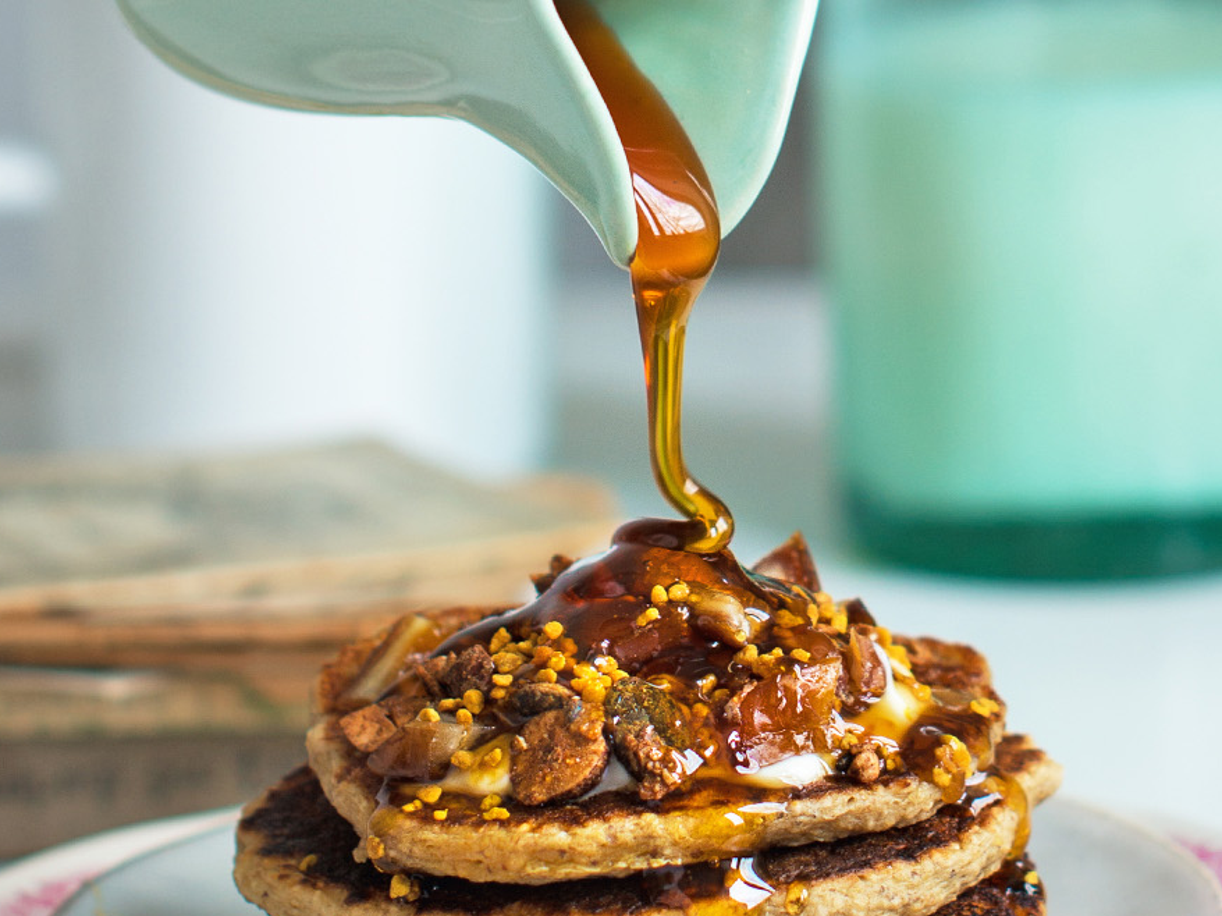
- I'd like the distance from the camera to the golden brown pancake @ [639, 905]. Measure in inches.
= 19.8
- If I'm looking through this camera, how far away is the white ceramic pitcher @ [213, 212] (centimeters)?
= 90.9
